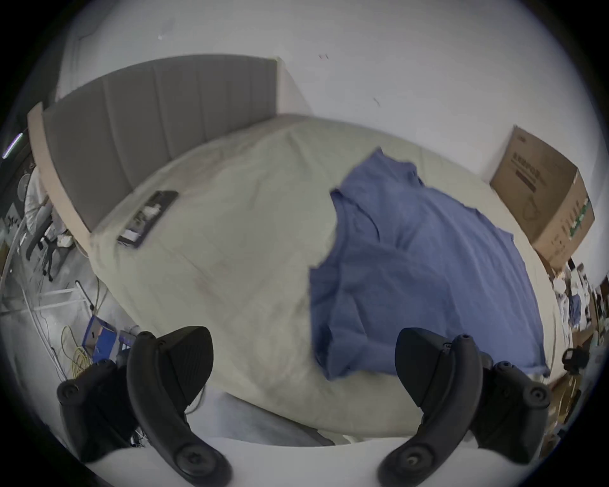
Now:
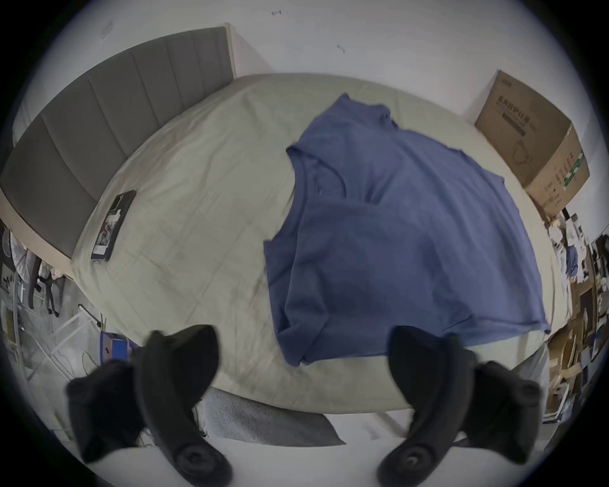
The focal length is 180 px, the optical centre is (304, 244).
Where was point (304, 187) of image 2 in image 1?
[345, 227]
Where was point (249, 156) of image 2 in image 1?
[296, 191]
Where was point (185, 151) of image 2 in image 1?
[233, 170]
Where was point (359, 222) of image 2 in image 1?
[391, 263]
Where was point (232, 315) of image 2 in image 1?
[271, 328]
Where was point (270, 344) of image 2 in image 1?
[305, 360]
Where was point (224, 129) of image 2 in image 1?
[272, 160]
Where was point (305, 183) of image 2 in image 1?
[346, 223]
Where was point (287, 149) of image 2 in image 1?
[331, 192]
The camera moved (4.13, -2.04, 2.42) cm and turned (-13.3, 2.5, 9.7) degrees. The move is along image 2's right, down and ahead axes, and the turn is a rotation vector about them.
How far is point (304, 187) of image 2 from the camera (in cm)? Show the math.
In image 1: (345, 227)
Lens distortion: small
With the camera's turn undone = (345, 227) rotated by (13.3, -2.5, -9.7) degrees = (332, 177)
Disparity in x = 332 - 304 = 28 px
Pixels from centre = 332 - 304 = 28 px
Depth = (focal length * move right - pixels from centre * move ahead) / disparity = (180 * 4.13 - 28 * 2.42) / 28 = (743.4 - 67.76) / 28 = 675.64 / 28 = 24.1 cm
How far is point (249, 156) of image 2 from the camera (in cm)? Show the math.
In image 1: (296, 191)
Lens distortion: too large to triangulate
Depth ~ 27.6 cm
